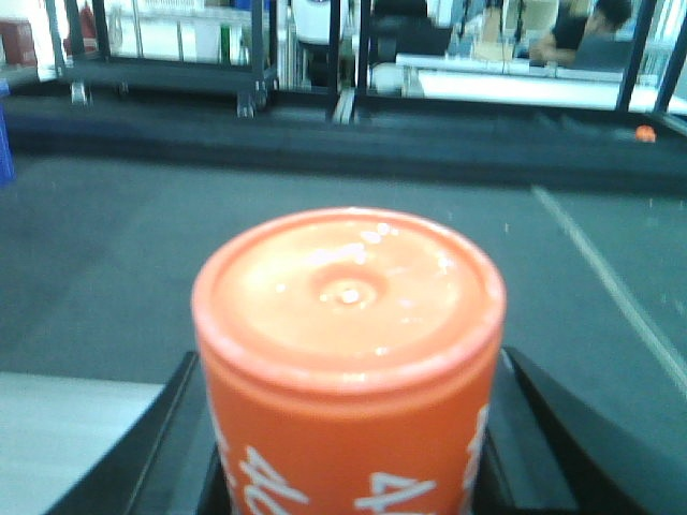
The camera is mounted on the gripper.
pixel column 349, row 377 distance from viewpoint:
0.070 m
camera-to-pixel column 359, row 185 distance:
1.068 m
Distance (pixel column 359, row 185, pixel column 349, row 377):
1.006 m
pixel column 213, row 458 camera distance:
0.106 m
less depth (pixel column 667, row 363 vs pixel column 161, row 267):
pixel column 667, row 363
